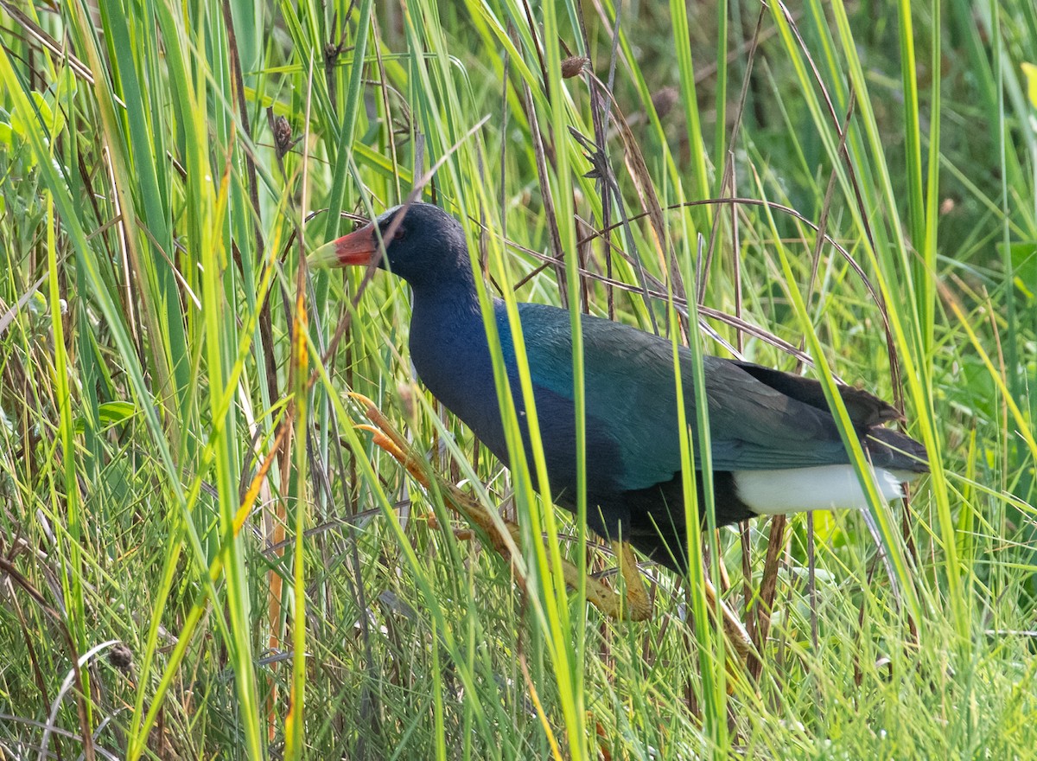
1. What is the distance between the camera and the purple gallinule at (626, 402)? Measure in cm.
~89 centimeters
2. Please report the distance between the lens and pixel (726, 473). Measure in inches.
~36 inches
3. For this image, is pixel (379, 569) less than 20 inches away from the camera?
no
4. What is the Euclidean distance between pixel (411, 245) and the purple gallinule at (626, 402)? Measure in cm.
~13 centimeters
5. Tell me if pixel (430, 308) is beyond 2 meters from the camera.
no
